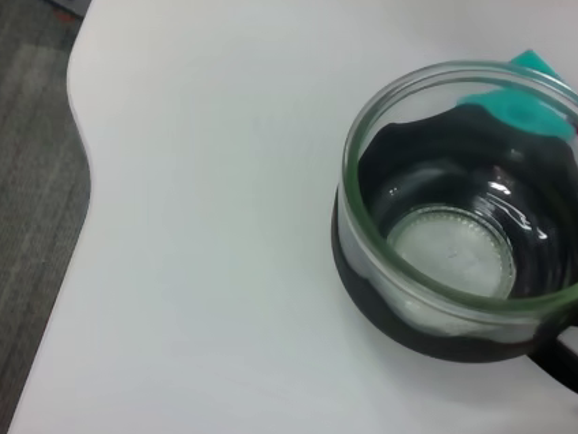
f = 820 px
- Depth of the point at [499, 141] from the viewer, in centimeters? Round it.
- roughly 25 cm
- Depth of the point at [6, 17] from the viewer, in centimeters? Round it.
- roughly 107 cm
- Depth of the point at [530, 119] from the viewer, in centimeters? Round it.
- roughly 24 cm
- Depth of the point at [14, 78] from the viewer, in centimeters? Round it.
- roughly 102 cm
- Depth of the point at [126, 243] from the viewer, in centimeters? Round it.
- roughly 26 cm
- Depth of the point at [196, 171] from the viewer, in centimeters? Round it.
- roughly 27 cm
